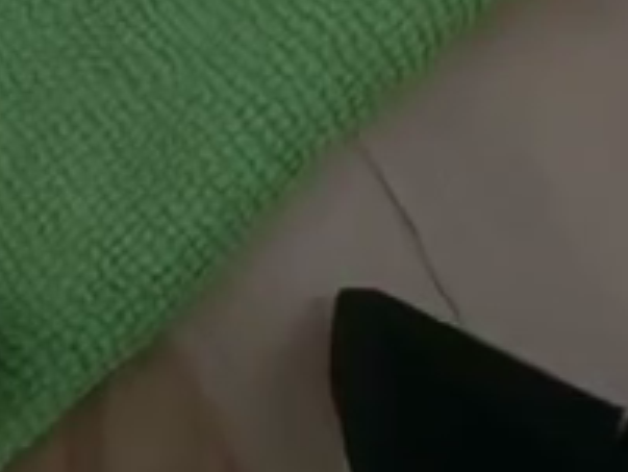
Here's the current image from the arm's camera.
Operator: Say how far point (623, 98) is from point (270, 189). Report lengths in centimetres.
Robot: 4.5 cm
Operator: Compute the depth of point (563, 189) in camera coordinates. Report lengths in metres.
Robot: 0.126 m
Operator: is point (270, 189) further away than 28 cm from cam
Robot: No
